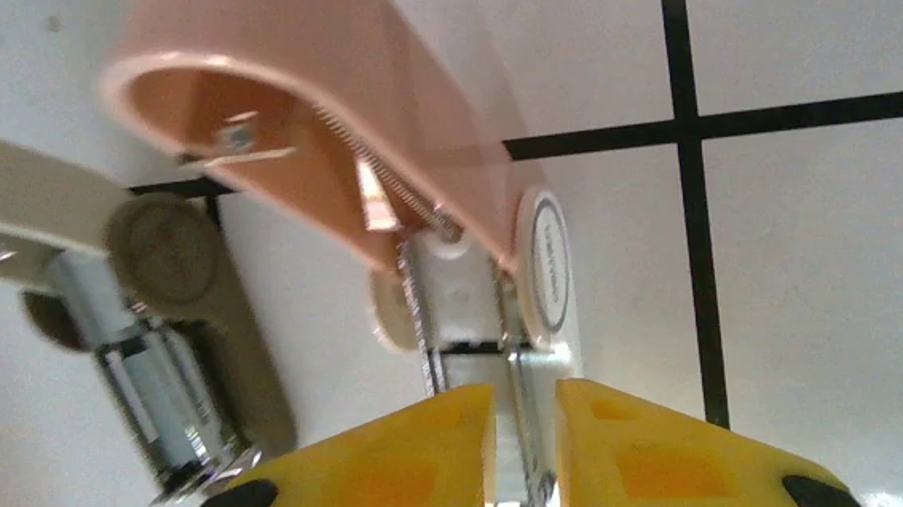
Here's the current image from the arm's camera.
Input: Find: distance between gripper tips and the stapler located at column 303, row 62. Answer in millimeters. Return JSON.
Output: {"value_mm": 64}
